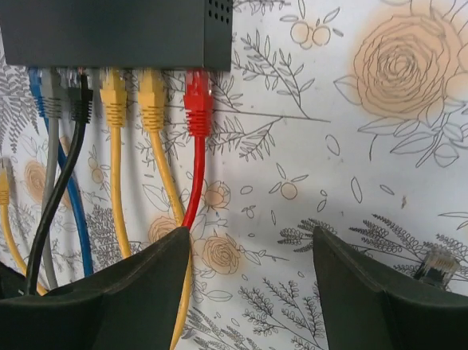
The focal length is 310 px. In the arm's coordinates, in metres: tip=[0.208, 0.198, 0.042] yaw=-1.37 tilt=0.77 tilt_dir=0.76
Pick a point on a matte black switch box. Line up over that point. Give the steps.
Matte black switch box: pixel (90, 33)
Going straight down, the gripper lands at: (274, 217)
Gap right in the image ~ -0.096 m
Gap up in the image ~ 0.099 m
Image right, in the arm's axes = (cos(yaw), sin(yaw)) = (cos(-1.37), sin(-1.37)) = (0.199, -0.980)
Image up, in the arm's axes = (-sin(yaw), cos(yaw)) = (0.980, 0.199)
Move = gap right * image right + gap up * image up = -0.096 * (0.199, -0.980) + 0.099 * (0.980, 0.199) = (0.078, 0.114) m
Target = tip + move = (0.208, 0.198) + (0.078, 0.114) = (0.286, 0.312) m
Distance to move = sqrt(0.078**2 + 0.114**2) = 0.138 m
Lined up before moving (within 0.02 m)? 0.138 >= 0.02, so no
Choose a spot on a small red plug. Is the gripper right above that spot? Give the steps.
Small red plug: pixel (198, 101)
Going straight down, the gripper lands at: (274, 217)
Gap right in the image ~ -0.034 m
Gap up in the image ~ 0.062 m
Image right, in the arm's axes = (cos(yaw), sin(yaw)) = (cos(-1.37), sin(-1.37)) = (0.199, -0.980)
Image up, in the arm's axes = (-sin(yaw), cos(yaw)) = (0.980, 0.199)
Move = gap right * image right + gap up * image up = -0.034 * (0.199, -0.980) + 0.062 * (0.980, 0.199) = (0.054, 0.046) m
Target = tip + move = (0.208, 0.198) + (0.054, 0.046) = (0.262, 0.244) m
Distance to move = sqrt(0.054**2 + 0.046**2) = 0.071 m
Lined up (within 0.02 m)? 0.071 >= 0.02, so no
